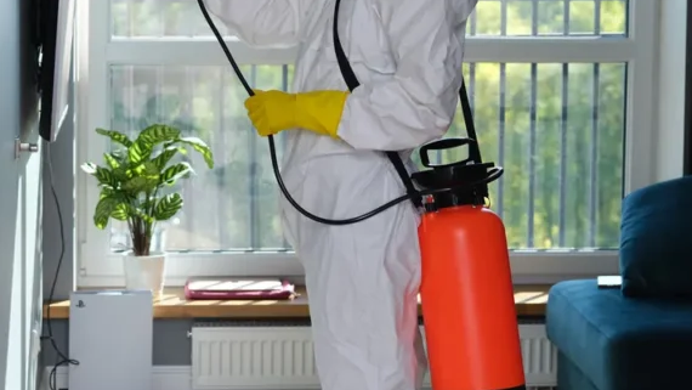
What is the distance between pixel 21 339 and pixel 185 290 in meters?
1.54

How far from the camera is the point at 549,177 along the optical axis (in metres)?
5.03

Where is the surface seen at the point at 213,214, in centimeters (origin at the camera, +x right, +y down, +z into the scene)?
(-45, 7, 487)

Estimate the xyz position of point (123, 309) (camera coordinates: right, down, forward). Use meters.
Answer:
(-0.69, 0.36, 4.42)

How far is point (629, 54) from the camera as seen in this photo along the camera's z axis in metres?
4.98

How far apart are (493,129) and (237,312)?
1.11 meters

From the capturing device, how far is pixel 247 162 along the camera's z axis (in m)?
4.85

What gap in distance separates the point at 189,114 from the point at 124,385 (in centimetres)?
94

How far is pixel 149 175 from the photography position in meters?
4.44

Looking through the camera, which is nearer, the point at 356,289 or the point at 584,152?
the point at 356,289

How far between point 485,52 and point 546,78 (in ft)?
0.82

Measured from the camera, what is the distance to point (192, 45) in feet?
15.6

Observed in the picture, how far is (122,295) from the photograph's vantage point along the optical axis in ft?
14.5

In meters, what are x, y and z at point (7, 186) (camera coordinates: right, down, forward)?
(-0.68, -0.02, 2.82)

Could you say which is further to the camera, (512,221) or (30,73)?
(512,221)

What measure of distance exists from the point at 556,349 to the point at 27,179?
81.9 inches

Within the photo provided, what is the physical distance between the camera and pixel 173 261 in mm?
4846

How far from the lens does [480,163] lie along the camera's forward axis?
321 centimetres

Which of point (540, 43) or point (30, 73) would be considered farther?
point (540, 43)

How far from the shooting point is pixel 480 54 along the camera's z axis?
193 inches

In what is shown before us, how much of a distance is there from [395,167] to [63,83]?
811mm
